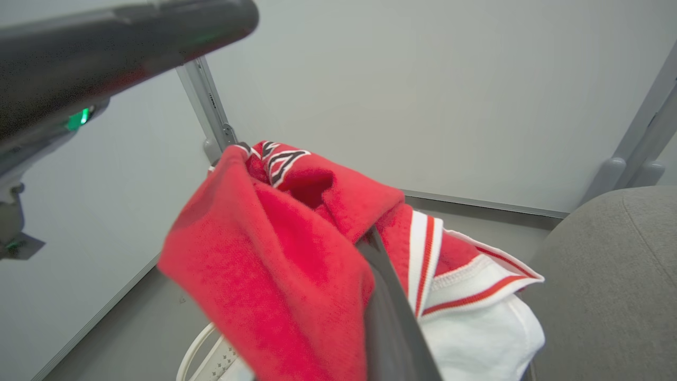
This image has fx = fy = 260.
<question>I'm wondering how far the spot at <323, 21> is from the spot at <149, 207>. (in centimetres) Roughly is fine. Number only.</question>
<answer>55</answer>
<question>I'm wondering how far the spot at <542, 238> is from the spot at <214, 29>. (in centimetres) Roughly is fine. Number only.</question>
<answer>79</answer>
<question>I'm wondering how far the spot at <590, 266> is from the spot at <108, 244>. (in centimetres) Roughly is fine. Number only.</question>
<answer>76</answer>
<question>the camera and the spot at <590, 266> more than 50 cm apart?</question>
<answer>no</answer>
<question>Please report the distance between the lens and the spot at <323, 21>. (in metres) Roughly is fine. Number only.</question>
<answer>0.52</answer>
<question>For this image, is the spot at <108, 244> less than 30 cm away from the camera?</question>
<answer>no</answer>
